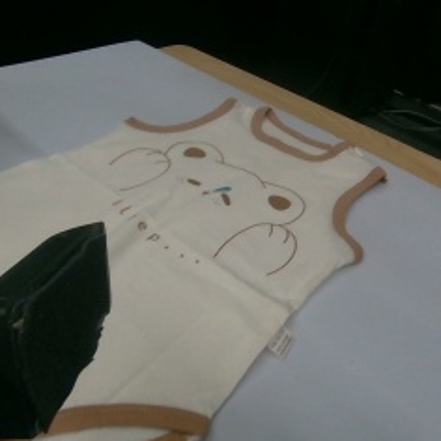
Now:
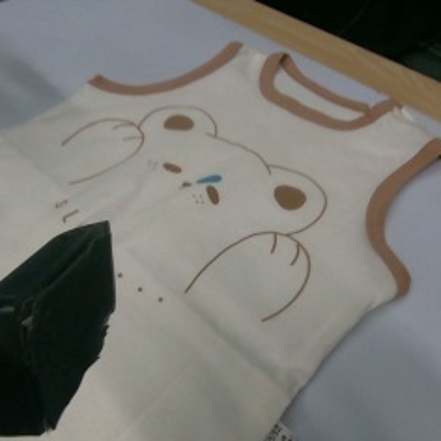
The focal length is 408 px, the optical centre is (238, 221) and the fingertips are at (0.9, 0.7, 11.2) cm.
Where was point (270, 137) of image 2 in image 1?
[262, 164]
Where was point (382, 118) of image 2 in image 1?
[340, 154]
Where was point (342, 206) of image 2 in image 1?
[316, 208]
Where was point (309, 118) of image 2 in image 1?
[289, 152]
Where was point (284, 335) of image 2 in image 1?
[282, 282]
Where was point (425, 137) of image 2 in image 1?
[370, 166]
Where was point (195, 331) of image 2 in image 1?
[223, 279]
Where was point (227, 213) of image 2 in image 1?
[236, 211]
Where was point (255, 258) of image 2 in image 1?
[258, 238]
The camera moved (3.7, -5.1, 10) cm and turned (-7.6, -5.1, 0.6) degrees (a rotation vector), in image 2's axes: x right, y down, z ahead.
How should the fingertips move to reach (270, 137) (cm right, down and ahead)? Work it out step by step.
Same point in image 1: (262, 164)
Lens distortion: small
Without the rotation = (262, 164) rotated by (7.6, 5.1, -0.6) degrees = (299, 106)
Parallax in y = 106 - 137 = -31 px
Pixels from centre = 106 - 221 = -115 px
Depth = (focal length × move down - pixels from centre × move ahead) / parallax = (408 × (-5.1) - (-115) × 10) / (-31) = (-2080.8 - (-1150)) / (-31) = -930.8 / (-31) = 30.0 cm
Right of the camera = (x - centre x) × depth / focal length = (270 - 238) × 30.0 / 408 = 2.4 cm
Down from the camera = (y - centre y) × depth / focal length = (137 - 221) × 30.0 / 408 = -6.2 cm
From the fingertips = (right, down, depth) - fingertips = (2.4, -6.2, 30.0) - (0.9, 0.7, 11.2) = (1.5, -6.9, 18.8) cm
Between the fingers? no
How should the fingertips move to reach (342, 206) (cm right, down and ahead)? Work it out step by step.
Same point in image 1: (316, 208)
Lens distortion: small
Without the rotation = (316, 208) rotated by (7.6, 5.1, -0.6) degrees = (355, 151)
Parallax in y = 151 - 206 = -55 px
Pixels from centre = 151 - 221 = -70 px
Depth = (focal length × move down - pixels from centre × move ahead) / parallax = (408 × (-5.1) - (-70) × 10) / (-55) = (-2080.8 - (-700)) / (-55) = -1380.8 / (-55) = 25.1 cm
Right of the camera = (x - centre x) × depth / focal length = (342 - 238) × 25.1 / 408 = 6.4 cm
Down from the camera = (y - centre y) × depth / focal length = (206 - 221) × 25.1 / 408 = -0.9 cm
From the fingertips = (right, down, depth) - fingertips = (6.4, -0.9, 25.1) - (0.9, 0.7, 11.2) = (5.5, -1.6, 13.9) cm
Between the fingers? no
